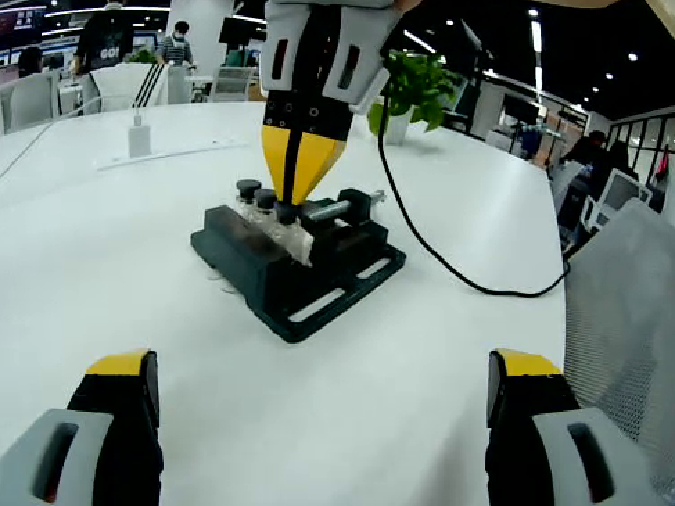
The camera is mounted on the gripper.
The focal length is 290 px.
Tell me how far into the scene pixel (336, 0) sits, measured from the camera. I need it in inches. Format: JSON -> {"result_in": 4.5}
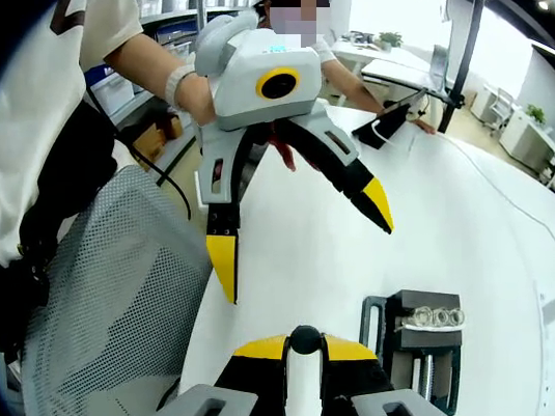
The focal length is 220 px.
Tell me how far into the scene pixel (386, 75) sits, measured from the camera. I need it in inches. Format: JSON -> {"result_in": 20.0}
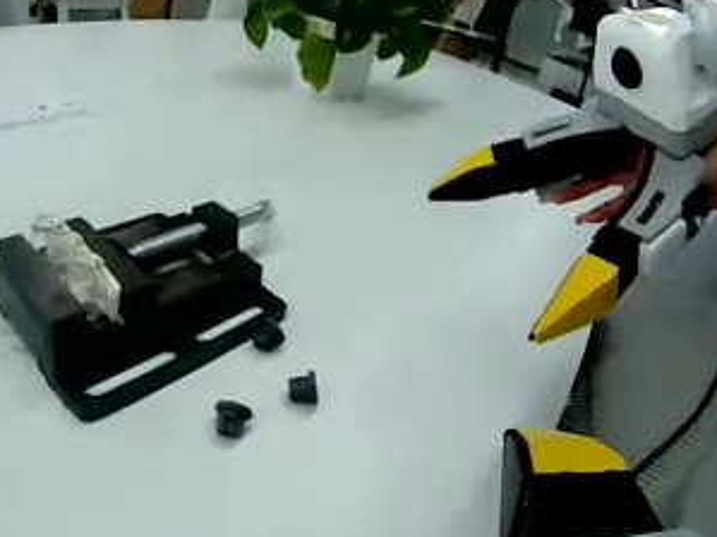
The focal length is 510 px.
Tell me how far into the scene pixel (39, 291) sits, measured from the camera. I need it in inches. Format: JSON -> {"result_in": 8.4}
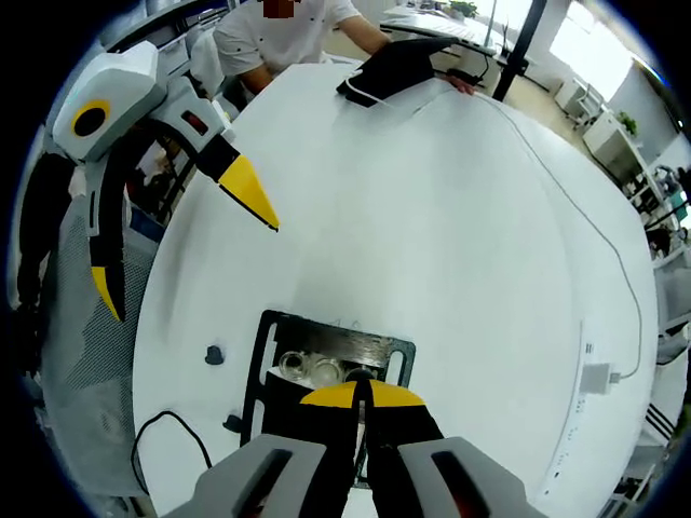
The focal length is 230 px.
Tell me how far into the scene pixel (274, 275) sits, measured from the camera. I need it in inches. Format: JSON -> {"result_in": 8.1}
